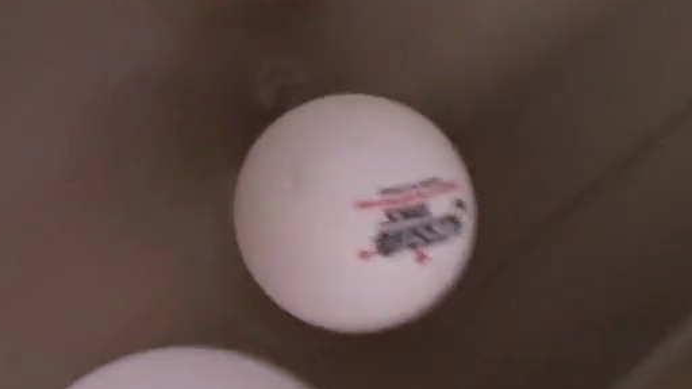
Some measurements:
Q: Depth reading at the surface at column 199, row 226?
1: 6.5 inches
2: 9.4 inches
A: 2
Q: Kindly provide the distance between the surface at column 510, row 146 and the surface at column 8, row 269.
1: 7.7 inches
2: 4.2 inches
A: 2
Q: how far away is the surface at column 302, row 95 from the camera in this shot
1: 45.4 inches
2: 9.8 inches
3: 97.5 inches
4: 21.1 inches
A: 2
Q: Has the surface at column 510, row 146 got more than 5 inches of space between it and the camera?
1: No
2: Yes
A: 2
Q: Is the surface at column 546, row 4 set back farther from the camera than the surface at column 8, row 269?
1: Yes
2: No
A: 1
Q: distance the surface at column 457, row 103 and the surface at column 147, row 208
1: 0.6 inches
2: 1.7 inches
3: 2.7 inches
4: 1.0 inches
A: 3
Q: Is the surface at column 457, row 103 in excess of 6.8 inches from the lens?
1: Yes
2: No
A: 1
